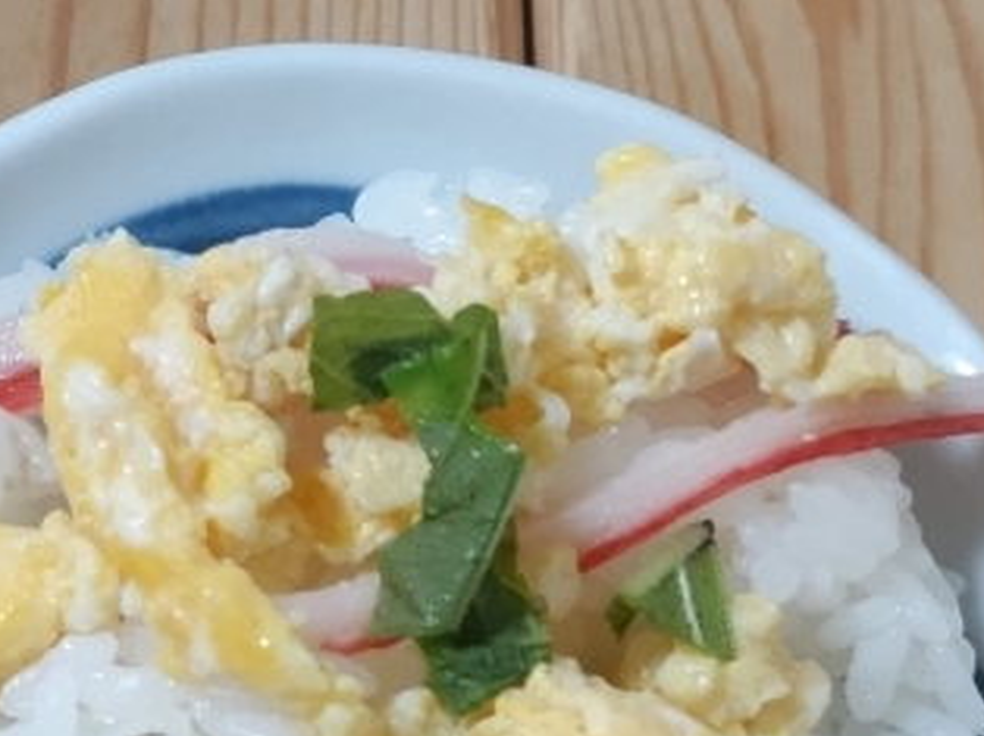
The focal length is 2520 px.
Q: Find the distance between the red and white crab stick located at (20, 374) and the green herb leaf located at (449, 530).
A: 3.7 cm
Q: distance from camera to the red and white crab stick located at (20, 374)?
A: 18.2 cm
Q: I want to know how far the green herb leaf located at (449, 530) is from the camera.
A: 16.5 cm
